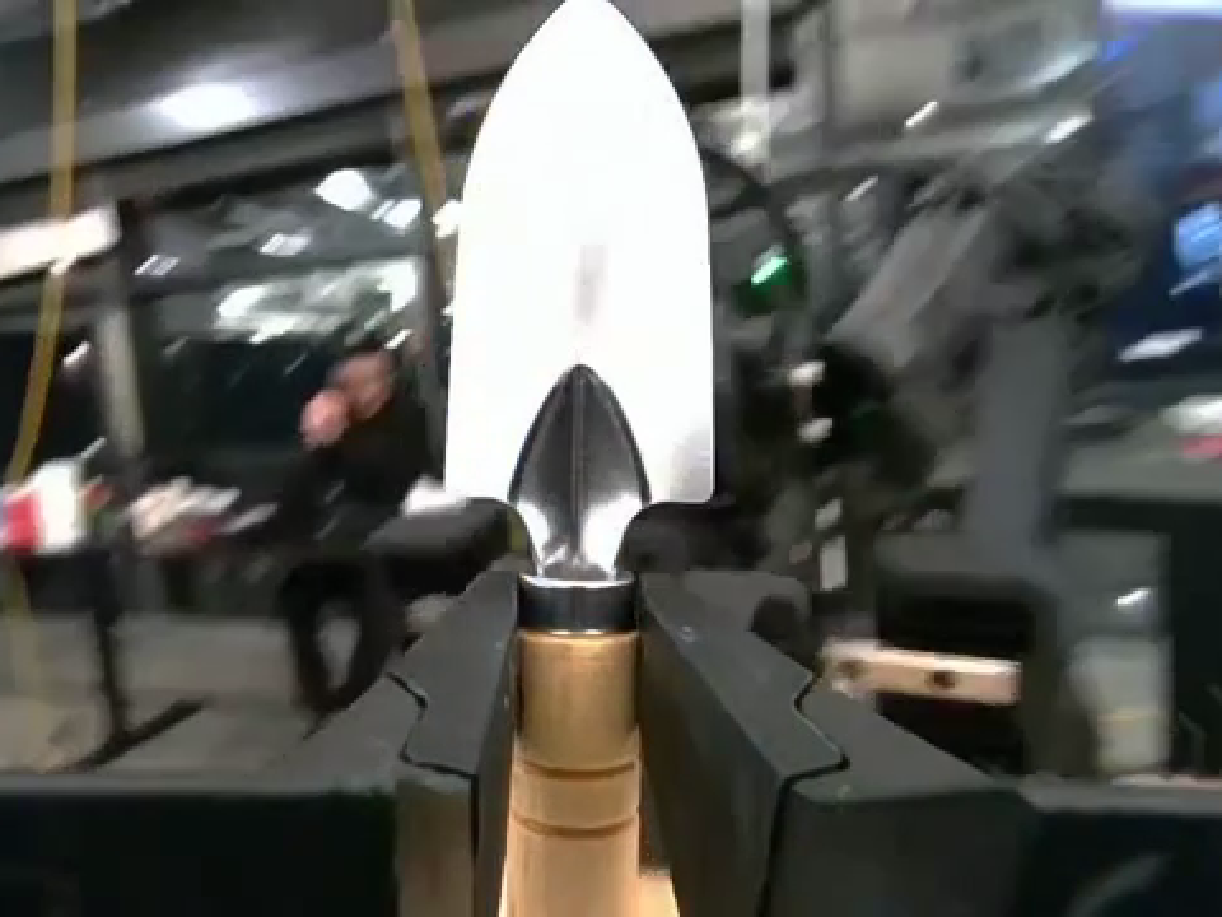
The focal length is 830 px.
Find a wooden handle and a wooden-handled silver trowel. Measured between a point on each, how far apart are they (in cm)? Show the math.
Wooden handle: pixel (574, 790), depth ~ 9.7 cm
Wooden-handled silver trowel: pixel (579, 408), depth ~ 9.8 cm
Offset in the image plane ~ 4.5 cm
Depth offset = 9.8 - 9.7 = 0.1 cm
Straight-line distance = sqrt(offset in the image plane**2 + depth offset**2) = sqrt(4.5**2 + 0.1**2) = 4.5 cm
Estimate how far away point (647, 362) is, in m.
0.099
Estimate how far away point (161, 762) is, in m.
2.645
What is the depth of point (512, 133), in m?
0.098
